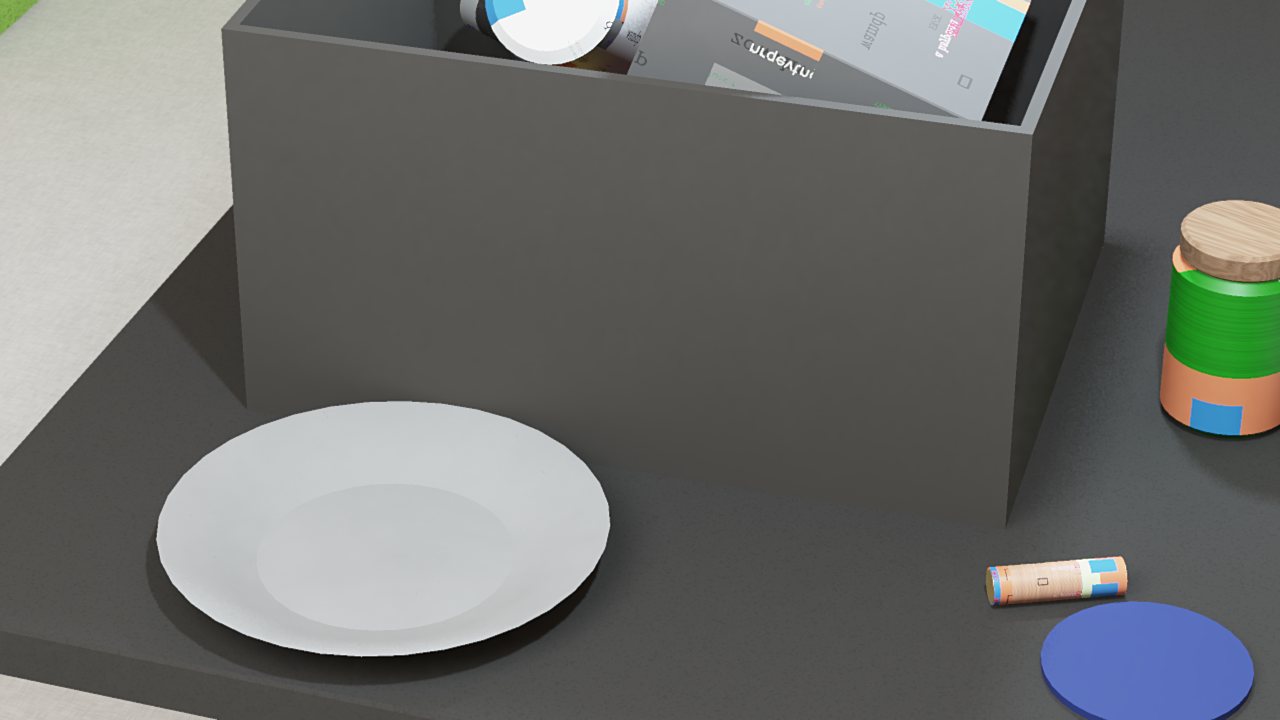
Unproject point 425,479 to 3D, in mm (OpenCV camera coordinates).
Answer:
(-108, 60, 1726)

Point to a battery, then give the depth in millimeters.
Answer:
(1056, 581), 1636 millimeters

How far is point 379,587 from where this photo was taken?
5.410ft

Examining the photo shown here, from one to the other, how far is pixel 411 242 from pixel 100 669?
0.263 m

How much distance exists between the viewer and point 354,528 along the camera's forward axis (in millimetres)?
1692

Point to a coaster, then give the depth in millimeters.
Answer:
(1146,664), 1597 millimeters

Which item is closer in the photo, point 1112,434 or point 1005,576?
point 1005,576

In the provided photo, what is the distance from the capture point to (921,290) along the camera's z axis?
164.2 centimetres

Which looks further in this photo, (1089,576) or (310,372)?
(310,372)

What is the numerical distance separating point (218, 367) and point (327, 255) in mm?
133

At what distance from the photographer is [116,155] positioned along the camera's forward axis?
3.394m

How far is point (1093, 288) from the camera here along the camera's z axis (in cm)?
190.0

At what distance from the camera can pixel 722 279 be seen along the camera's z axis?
1670 mm

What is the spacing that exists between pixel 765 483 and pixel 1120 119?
0.464 meters

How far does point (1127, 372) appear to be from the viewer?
1825 millimetres

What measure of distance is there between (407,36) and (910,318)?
42.0 cm

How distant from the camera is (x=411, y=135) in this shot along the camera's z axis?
1678 millimetres

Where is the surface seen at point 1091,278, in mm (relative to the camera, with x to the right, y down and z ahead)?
(251, -45, 1909)
